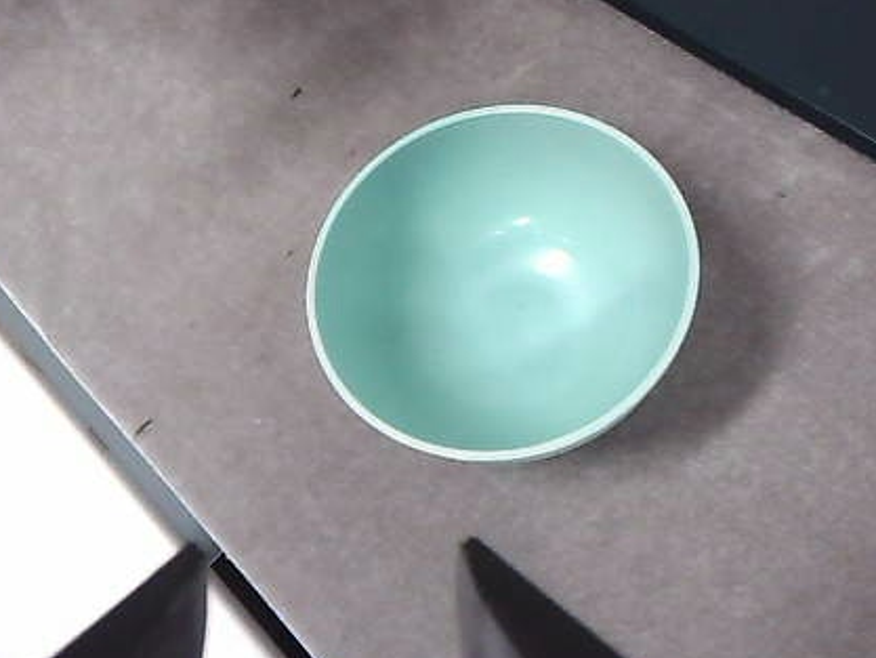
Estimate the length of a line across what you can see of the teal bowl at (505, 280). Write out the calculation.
Real size ≈ 12.3 cm
Edge pixels: (309, 282), (698, 282)
Size in the image = 698 − 309 = 389 px
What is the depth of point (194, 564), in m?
0.115
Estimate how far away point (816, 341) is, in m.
0.308
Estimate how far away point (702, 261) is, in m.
0.331
